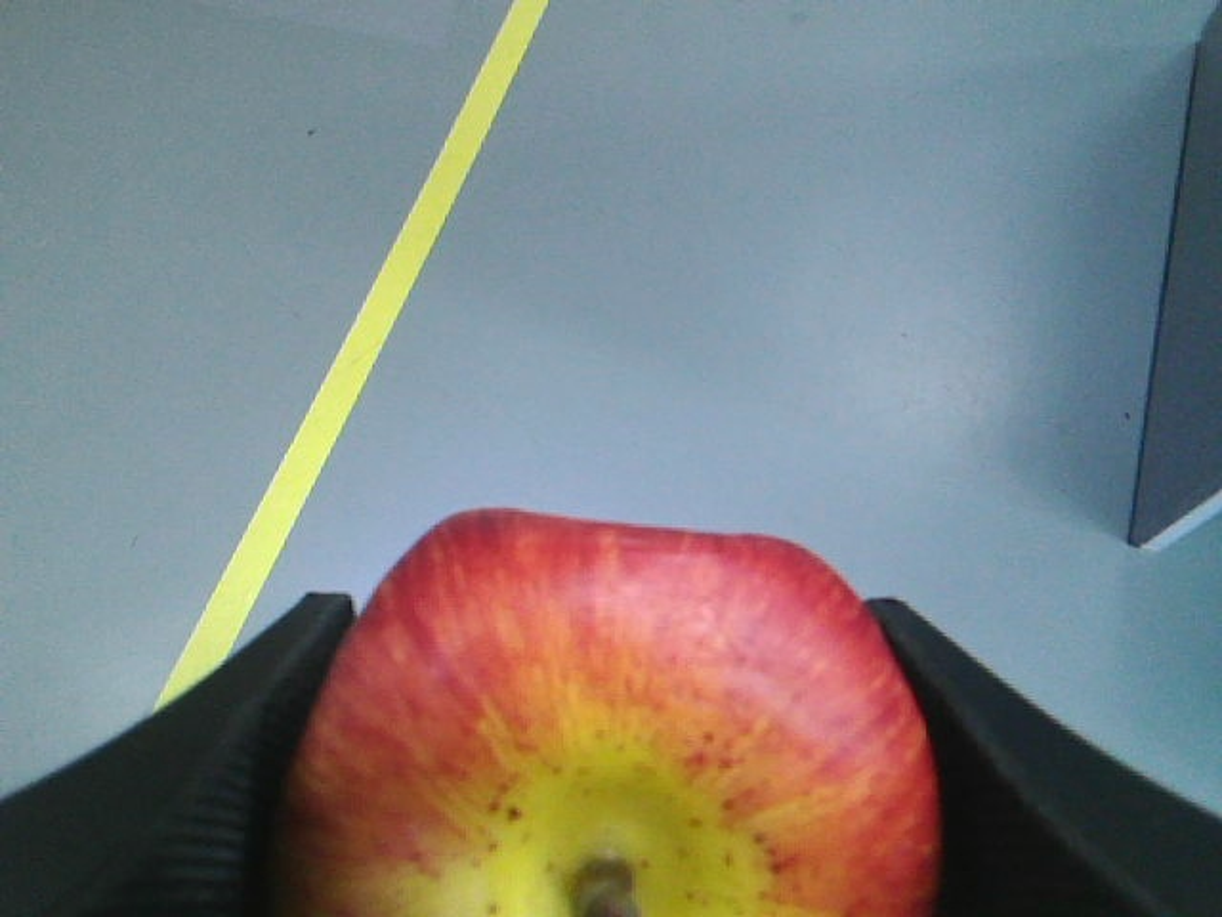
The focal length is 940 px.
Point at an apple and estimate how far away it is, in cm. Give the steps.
Pixel: (579, 717)
Edge pixels: (312, 713), (919, 713)
Span in pixels = 919 − 312 = 607 px
Actual span ≈ 6.1 cm
Distance from the camera = focal length × actual span / span in pixels = 940 × 6.1 / 607 = 9.4 cm
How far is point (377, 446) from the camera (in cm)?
122.4
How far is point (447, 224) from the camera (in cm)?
135.5
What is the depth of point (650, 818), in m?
0.092
